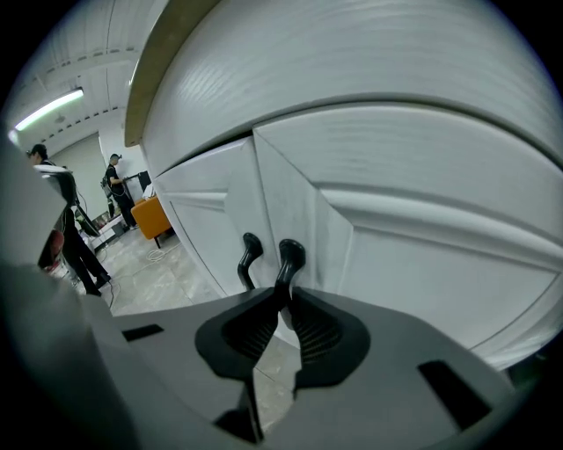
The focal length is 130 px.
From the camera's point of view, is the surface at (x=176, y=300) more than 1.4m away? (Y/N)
N
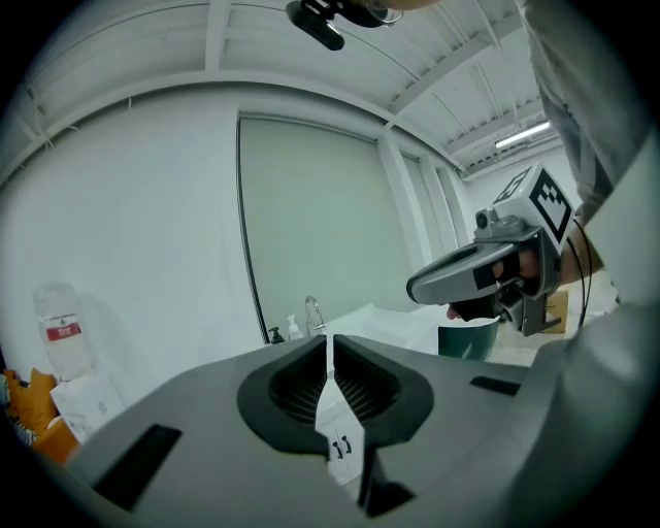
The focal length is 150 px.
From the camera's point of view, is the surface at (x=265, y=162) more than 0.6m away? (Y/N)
Y
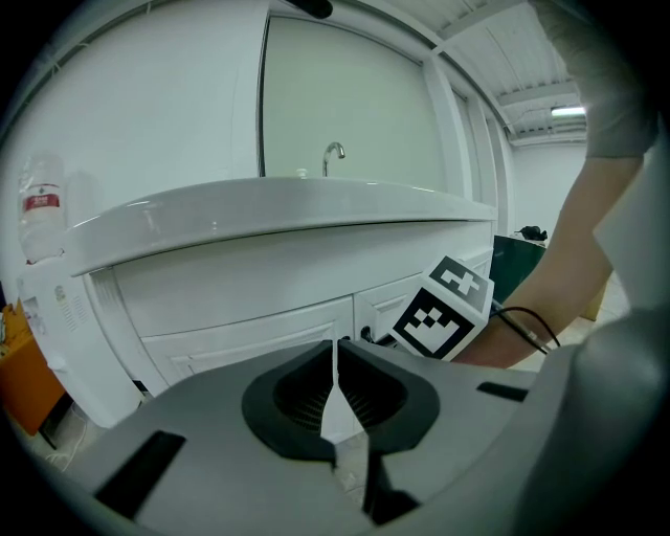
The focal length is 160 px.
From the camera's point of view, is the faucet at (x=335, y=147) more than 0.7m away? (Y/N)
N
